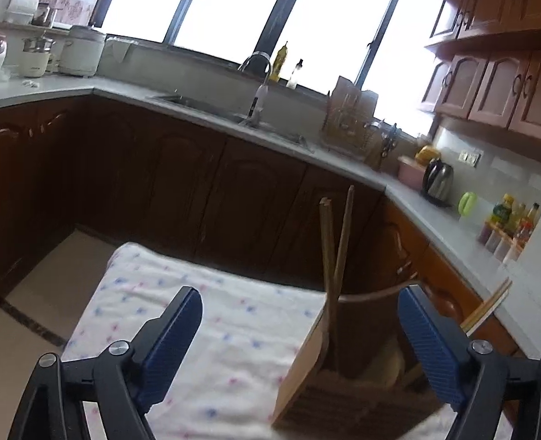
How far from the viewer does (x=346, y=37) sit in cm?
140.4

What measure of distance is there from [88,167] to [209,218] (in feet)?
1.89

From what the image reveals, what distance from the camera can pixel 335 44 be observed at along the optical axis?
4.669ft

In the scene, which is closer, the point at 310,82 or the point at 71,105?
the point at 71,105

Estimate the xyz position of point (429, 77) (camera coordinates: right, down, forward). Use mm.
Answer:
(953, -846, 1435)

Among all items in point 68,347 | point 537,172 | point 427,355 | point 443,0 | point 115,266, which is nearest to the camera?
point 427,355

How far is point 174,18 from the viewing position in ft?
4.43

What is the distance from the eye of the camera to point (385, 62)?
1455 millimetres

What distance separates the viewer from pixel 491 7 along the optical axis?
2.470ft

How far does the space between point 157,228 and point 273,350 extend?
1.01m

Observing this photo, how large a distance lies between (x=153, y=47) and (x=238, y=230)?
1.12 meters

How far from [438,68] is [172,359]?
1.89 meters

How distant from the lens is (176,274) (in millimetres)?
311

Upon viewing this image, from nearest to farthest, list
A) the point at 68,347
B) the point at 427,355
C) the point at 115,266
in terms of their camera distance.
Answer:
the point at 427,355 → the point at 68,347 → the point at 115,266

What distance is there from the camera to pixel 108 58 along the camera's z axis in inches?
52.24

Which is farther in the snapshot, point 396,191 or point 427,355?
point 396,191

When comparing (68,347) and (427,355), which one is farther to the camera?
(68,347)

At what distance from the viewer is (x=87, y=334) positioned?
20.0 centimetres

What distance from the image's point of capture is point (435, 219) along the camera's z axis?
2.853ft

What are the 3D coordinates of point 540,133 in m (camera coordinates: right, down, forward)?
(0.867, -0.259, 0.614)

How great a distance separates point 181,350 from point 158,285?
0.22m

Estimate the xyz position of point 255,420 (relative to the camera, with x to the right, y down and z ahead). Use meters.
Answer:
(-0.014, 0.153, 0.186)

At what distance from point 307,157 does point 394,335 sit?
929 mm
